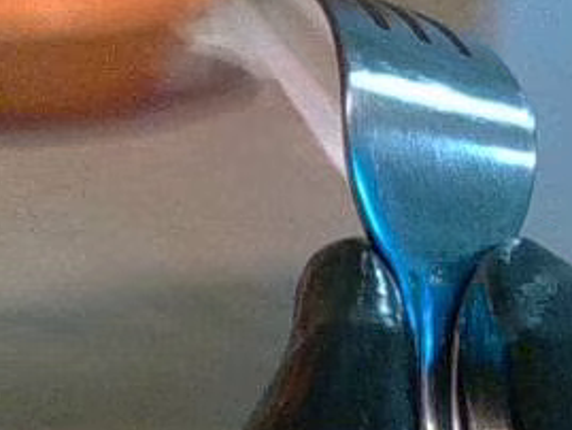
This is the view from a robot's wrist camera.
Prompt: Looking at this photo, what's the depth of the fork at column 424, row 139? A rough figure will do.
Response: 103 millimetres

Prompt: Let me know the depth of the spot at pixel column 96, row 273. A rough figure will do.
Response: 276 millimetres

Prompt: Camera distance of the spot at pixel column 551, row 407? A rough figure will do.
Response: 65 millimetres

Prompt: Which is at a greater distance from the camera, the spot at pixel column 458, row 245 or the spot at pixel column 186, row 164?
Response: the spot at pixel column 186, row 164

